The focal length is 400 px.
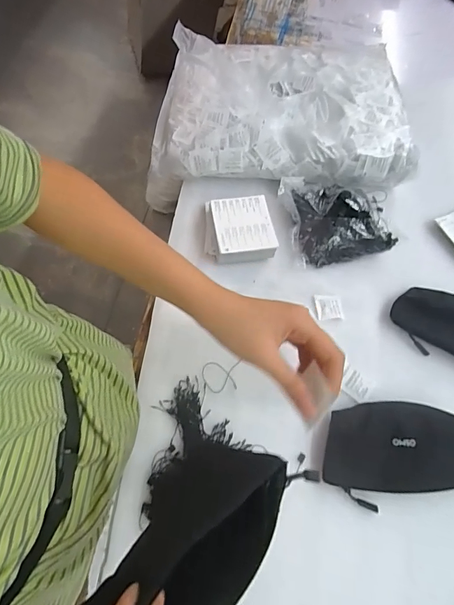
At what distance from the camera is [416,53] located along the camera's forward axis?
0.933 m

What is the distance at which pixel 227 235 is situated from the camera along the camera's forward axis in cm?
60.9

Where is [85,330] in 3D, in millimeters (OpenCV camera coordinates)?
(-167, 28, 474)

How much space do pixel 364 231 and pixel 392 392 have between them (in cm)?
23.4

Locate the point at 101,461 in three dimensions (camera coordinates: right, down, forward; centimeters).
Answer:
(-11.3, 13.6, 37.7)

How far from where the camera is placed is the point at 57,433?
0.325m

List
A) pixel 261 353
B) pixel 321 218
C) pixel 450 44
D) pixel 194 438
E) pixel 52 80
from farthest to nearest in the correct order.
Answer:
pixel 52 80, pixel 450 44, pixel 321 218, pixel 194 438, pixel 261 353

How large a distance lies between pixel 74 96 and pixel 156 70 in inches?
18.93

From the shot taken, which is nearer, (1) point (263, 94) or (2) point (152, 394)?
(2) point (152, 394)

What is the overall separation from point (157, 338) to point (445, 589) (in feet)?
1.424

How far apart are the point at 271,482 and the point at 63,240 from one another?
27.6 cm

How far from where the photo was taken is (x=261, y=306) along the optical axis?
34.2cm

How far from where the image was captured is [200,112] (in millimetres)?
658

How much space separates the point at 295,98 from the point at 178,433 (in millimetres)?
565

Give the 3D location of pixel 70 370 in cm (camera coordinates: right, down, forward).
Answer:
(-14.8, 6.0, 38.5)

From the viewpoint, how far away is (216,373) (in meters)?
0.568

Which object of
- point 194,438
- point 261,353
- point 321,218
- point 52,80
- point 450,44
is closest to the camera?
point 261,353

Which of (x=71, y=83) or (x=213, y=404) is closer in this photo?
(x=213, y=404)

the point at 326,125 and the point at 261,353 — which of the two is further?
the point at 326,125

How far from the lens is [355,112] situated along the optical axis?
686 millimetres

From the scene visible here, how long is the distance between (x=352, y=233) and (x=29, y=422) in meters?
0.512

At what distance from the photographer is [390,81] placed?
71.7 cm

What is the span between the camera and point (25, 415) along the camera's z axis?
28.3cm
